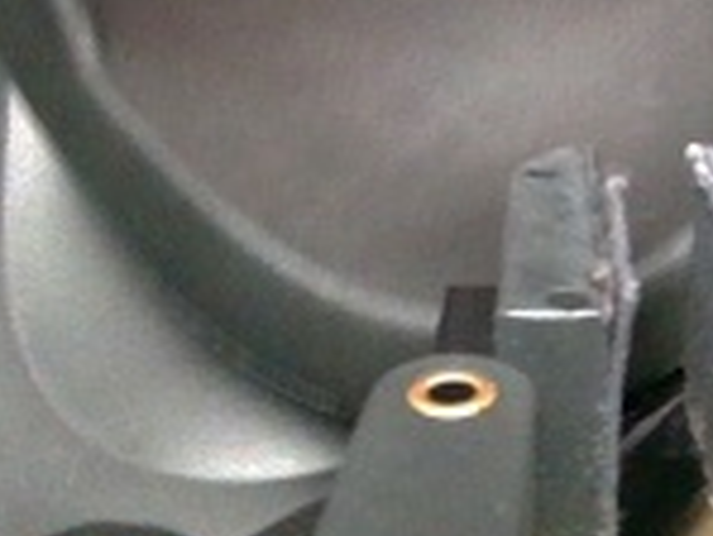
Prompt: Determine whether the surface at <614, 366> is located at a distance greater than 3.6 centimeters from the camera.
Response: yes

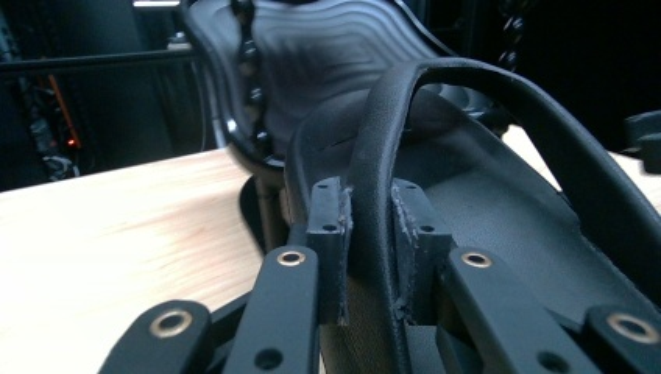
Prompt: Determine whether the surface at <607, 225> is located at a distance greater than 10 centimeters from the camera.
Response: yes

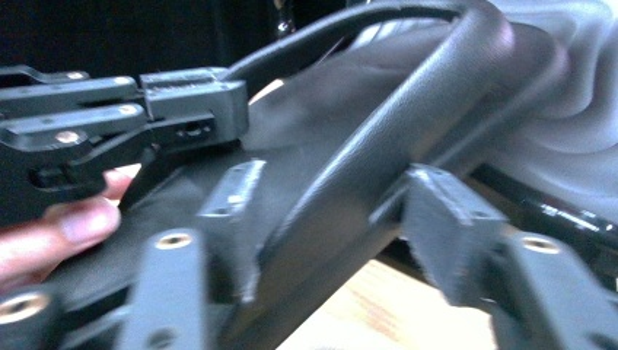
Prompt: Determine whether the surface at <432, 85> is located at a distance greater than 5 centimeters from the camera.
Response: yes

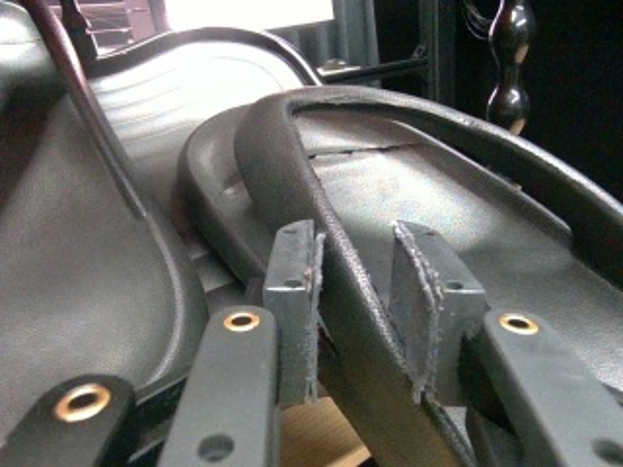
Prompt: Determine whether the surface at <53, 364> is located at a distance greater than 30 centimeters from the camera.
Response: no

